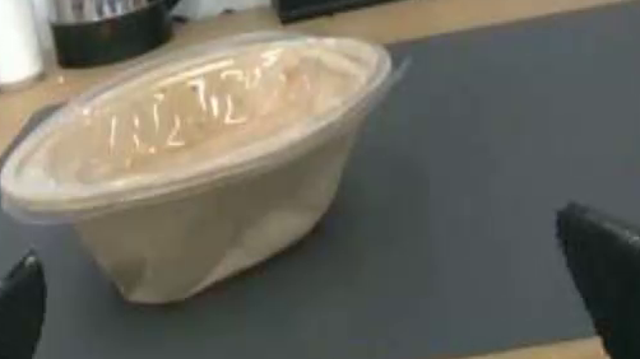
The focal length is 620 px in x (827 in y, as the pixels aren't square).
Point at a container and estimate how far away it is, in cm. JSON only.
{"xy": [244, 177], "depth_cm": 26.4}
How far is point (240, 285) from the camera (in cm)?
31.8
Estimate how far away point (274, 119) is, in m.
0.360
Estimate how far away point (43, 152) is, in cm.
31.8
